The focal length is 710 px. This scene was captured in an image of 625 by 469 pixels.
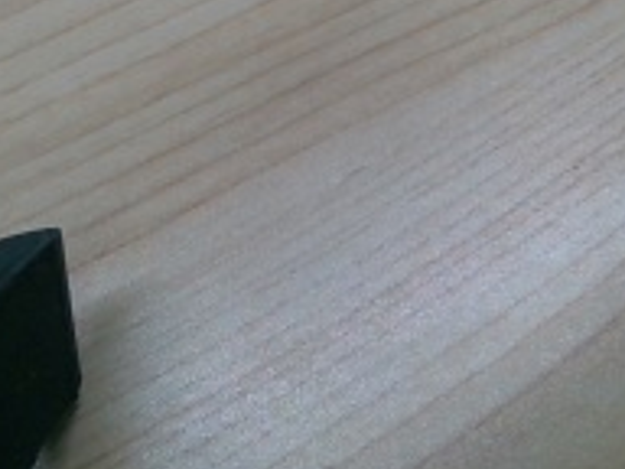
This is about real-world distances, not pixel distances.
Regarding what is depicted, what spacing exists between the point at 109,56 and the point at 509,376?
74 millimetres

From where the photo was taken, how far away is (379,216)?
95 millimetres

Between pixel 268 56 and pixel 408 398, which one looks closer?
pixel 408 398

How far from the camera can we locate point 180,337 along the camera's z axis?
0.089 metres

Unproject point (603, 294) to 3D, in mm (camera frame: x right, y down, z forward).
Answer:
(38, 8, 90)

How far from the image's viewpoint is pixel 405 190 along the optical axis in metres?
0.097

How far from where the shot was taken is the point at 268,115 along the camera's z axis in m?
0.103

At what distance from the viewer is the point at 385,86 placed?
0.105 m

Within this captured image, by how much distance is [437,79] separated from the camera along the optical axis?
105 millimetres

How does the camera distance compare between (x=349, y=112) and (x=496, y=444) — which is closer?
(x=496, y=444)

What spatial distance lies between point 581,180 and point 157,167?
0.059m

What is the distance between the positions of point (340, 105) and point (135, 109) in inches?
1.18

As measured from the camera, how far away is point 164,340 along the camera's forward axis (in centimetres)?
8.9

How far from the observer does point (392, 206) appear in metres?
0.096

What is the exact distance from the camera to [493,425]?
0.274 feet

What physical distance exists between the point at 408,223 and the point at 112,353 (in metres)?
0.042

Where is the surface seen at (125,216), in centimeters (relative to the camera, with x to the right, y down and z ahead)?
(-2.5, -0.2, 9.6)

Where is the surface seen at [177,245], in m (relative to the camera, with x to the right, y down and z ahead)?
(-0.018, 0.001, 0.094)

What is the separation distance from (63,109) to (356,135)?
0.142 feet

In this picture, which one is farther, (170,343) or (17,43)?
(17,43)

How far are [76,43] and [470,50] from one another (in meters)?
0.061
